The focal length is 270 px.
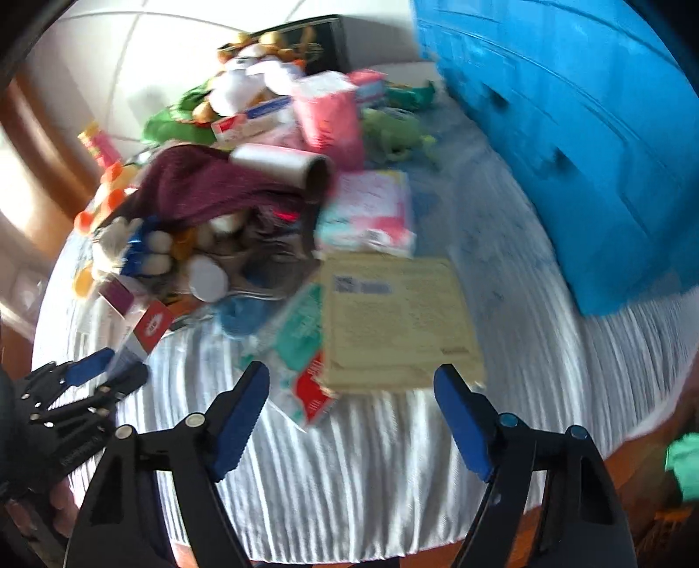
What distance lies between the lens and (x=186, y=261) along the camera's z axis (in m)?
0.204

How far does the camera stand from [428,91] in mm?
316

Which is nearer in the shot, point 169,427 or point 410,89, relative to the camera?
point 169,427

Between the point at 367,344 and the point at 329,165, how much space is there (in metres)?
0.156

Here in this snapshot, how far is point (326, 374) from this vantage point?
138mm

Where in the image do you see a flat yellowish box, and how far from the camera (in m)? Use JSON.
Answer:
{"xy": [398, 323], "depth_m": 0.163}

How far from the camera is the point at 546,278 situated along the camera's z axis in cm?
19.1

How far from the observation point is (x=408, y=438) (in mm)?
158

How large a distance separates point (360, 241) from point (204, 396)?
0.178 meters

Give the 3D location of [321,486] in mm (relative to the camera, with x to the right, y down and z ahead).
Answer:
(-19, 130, 150)

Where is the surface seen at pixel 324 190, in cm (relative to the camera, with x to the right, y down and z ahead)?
(-2.1, -8.8, 21.1)

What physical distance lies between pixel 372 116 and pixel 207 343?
0.987ft

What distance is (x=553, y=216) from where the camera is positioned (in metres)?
0.180

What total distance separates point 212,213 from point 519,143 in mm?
275

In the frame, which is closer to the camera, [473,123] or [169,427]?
[169,427]

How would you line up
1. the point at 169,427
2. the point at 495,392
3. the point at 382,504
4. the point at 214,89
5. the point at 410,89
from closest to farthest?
the point at 382,504 < the point at 495,392 < the point at 169,427 < the point at 214,89 < the point at 410,89

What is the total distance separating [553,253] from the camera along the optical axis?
0.196 metres

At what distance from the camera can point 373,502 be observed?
140 mm
